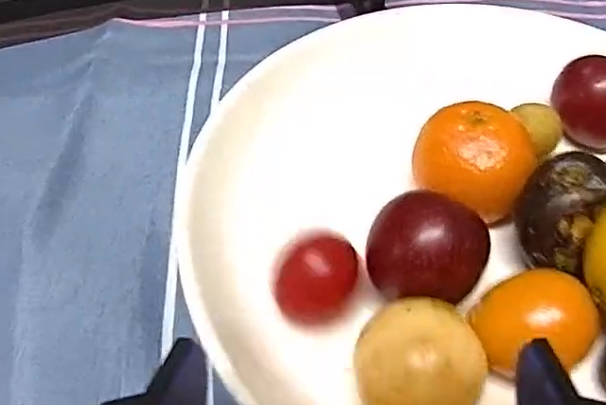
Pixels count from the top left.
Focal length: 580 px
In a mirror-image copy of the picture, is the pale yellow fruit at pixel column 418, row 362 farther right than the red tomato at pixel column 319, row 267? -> no
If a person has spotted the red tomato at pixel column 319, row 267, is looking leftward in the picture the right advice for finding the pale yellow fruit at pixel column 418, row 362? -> no
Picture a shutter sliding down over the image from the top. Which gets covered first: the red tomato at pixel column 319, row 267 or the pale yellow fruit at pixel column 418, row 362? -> the red tomato
